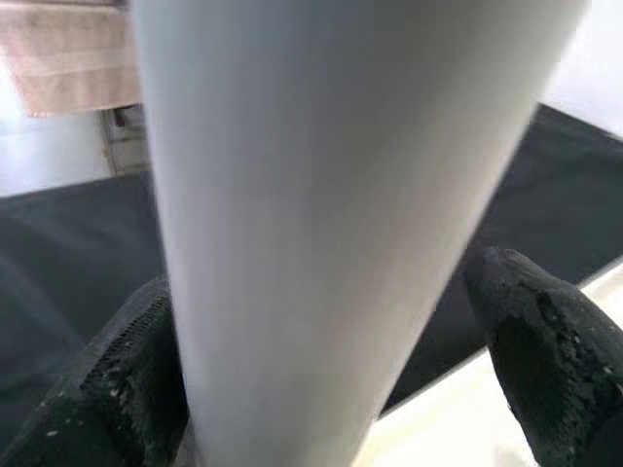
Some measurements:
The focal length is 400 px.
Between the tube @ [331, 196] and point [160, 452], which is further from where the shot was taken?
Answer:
Point [160, 452]
